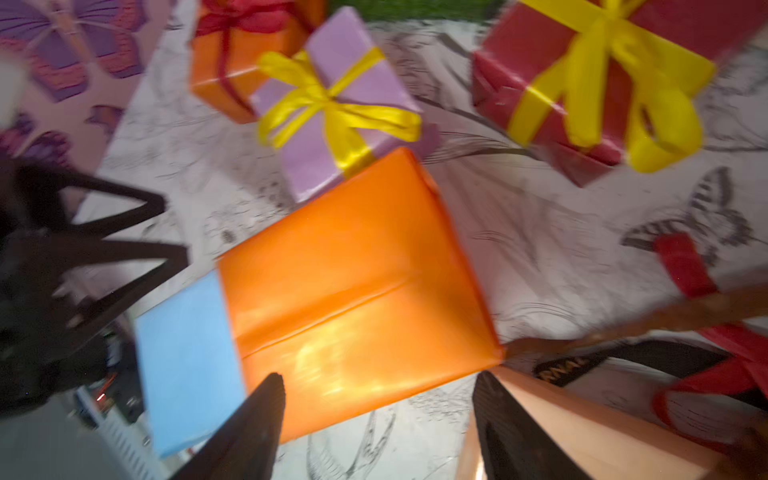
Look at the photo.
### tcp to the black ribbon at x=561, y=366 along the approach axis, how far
~9.6 cm.

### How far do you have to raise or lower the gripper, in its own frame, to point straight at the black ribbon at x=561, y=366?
Down 10.6 cm.

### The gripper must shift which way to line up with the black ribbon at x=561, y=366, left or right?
Right.

